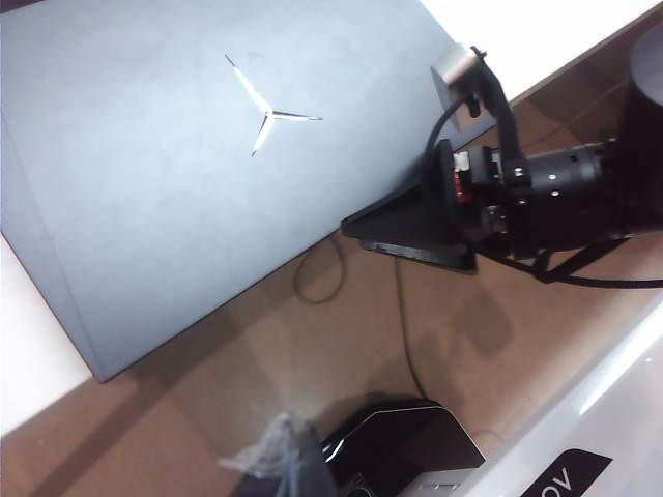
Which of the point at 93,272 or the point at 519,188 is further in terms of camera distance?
the point at 93,272

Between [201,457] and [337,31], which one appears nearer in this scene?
[337,31]

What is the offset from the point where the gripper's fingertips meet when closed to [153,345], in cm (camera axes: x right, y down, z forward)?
(-9.8, 1.7, 17.6)

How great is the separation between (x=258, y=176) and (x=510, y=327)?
3.306 ft

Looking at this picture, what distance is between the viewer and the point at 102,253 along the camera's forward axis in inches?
11.11

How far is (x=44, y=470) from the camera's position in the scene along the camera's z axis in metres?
0.876

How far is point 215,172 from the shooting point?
0.316m

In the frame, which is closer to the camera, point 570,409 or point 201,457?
point 570,409

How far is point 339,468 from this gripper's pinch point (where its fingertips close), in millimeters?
877

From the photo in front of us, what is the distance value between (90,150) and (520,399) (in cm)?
108.6

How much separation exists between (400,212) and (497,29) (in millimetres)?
275

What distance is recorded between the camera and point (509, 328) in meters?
1.173

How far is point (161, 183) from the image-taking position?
0.305 m

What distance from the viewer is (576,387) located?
1.142 ft

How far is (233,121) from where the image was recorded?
1.089ft

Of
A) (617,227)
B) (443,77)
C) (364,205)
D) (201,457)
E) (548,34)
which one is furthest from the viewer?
(201,457)

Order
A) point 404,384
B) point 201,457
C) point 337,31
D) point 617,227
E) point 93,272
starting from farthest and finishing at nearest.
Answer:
point 404,384
point 201,457
point 337,31
point 93,272
point 617,227

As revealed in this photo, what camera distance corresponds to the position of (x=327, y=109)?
1.162 feet

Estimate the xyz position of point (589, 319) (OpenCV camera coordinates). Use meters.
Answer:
(0.651, 0.182, 1.233)

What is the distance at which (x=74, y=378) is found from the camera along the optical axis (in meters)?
0.271

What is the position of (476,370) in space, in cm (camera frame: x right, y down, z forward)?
(32.1, 28.5, 111.6)

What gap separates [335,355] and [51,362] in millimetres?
819

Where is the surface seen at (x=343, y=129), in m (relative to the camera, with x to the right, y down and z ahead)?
(0.002, -0.090, 0.351)

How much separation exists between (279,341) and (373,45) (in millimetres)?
771

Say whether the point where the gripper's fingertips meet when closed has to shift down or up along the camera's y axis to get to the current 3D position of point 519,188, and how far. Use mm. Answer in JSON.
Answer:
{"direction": "up", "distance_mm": 71}

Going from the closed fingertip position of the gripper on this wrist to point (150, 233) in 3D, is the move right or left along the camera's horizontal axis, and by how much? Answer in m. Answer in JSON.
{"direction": "left", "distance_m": 0.108}

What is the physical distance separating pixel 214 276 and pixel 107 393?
0.802 m
